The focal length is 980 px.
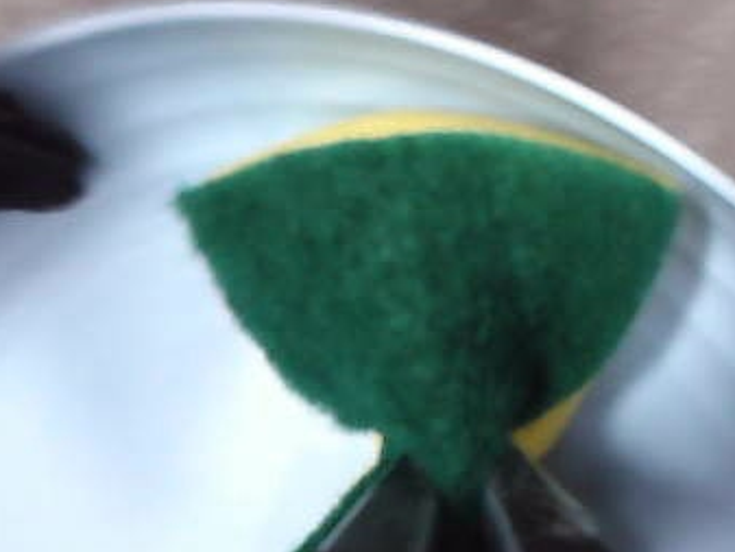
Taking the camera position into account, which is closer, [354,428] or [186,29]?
[354,428]

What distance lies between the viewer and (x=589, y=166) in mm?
124

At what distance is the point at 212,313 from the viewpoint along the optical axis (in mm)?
207

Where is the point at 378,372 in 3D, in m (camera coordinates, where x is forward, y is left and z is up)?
(0.119, -0.001, -0.012)

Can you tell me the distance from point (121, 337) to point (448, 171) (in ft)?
0.352

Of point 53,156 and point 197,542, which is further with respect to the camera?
point 197,542

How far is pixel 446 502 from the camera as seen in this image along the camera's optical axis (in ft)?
0.384

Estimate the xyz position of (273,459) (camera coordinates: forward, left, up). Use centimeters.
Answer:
(21.0, 2.0, -3.9)

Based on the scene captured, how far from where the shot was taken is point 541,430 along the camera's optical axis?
0.540 ft

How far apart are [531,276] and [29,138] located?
8.8 cm

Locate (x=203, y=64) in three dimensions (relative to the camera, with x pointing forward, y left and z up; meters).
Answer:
(0.159, 0.026, 0.034)

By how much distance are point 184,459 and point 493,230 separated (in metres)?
0.114

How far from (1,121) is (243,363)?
75 millimetres

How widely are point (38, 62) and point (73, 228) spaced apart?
4.8 cm

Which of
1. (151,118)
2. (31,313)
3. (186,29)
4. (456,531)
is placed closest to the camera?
(456,531)

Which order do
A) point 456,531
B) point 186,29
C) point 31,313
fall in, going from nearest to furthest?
point 456,531 → point 186,29 → point 31,313

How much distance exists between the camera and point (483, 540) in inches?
4.31

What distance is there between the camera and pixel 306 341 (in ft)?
0.417

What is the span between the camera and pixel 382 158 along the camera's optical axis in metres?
0.121

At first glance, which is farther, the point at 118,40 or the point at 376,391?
the point at 118,40

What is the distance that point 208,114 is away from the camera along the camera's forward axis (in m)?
0.172

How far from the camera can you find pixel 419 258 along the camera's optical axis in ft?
0.386

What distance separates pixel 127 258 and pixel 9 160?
0.153ft
